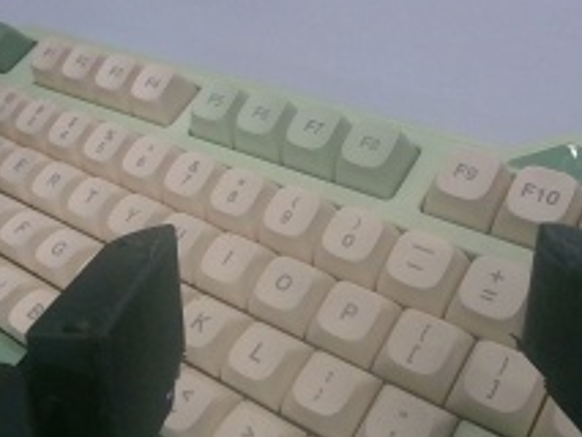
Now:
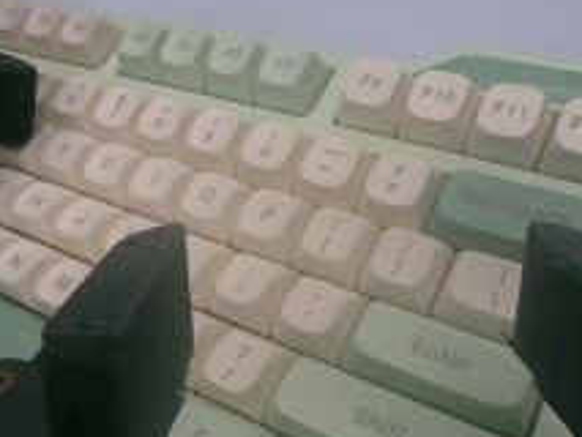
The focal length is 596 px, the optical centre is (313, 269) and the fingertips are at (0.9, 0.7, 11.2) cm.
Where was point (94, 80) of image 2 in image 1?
[165, 141]
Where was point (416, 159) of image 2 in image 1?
[516, 266]
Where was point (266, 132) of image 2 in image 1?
[349, 219]
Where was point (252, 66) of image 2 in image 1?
[335, 142]
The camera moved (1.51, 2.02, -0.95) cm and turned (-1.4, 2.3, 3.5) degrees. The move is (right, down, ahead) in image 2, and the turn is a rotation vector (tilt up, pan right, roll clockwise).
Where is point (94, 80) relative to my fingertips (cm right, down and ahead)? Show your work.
In image 1: (165, 141)
Lens distortion: small
With the camera's turn undone = (165, 141) rotated by (1.4, -2.3, -3.5) degrees = (130, 134)
Parallax in y = 134 - 80 = 54 px
Pixels from centre = 134 - 269 = -135 px
Depth = (focal length * move down - pixels from centre * move ahead) / parallax = (596 * 2.02 - (-135) * (-0.95)) / 54 = (1203.92 - 128.25) / 54 = 1075.67 / 54 = 19.9 cm
Right of the camera = (x - centre x) * depth / focal length = (94 - 313) * 19.9 / 596 = -7.3 cm
Down from the camera = (y - centre y) * depth / focal length = (80 - 269) * 19.9 / 596 = -6.3 cm
From the fingertips = (right, down, depth) - fingertips = (-7.3, -6.3, 19.9) - (0.9, 0.7, 11.2) = (-8.2, -7.0, 8.7) cm
Would the fingertips close on that exact spot? no
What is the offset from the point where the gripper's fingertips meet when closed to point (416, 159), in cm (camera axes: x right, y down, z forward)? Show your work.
In image 1: (516, 266)
Lens distortion: small
With the camera's turn undone = (516, 266) rotated by (1.4, -2.3, -3.5) degrees = (489, 240)
Parallax in y = 240 - 159 = 81 px
Pixels from centre = 240 - 269 = -29 px
Depth = (focal length * move down - pixels from centre * move ahead) / parallax = (596 * 2.02 - (-29) * (-0.95)) / 81 = (1203.92 - 27.55) / 81 = 1176.37 / 81 = 14.5 cm
Right of the camera = (x - centre x) * depth / focal length = (416 - 313) * 14.5 / 596 = 2.5 cm
Down from the camera = (y - centre y) * depth / focal length = (159 - 269) * 14.5 / 596 = -2.7 cm
From the fingertips = (right, down, depth) - fingertips = (2.5, -2.7, 14.5) - (0.9, 0.7, 11.2) = (1.6, -3.4, 3.3) cm
Would the fingertips close on that exact spot? no
